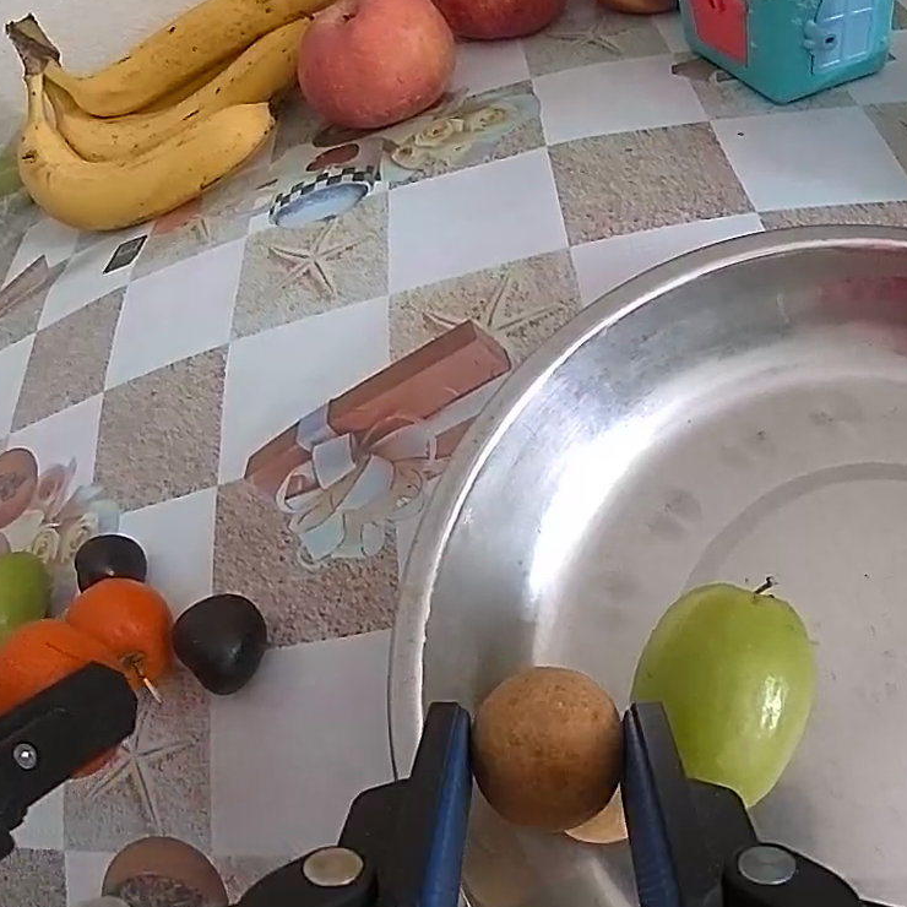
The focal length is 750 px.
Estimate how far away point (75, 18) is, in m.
0.325
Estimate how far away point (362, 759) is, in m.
0.195
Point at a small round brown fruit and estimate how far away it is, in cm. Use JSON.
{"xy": [543, 727], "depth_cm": 11.3}
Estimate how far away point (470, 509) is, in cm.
18.4
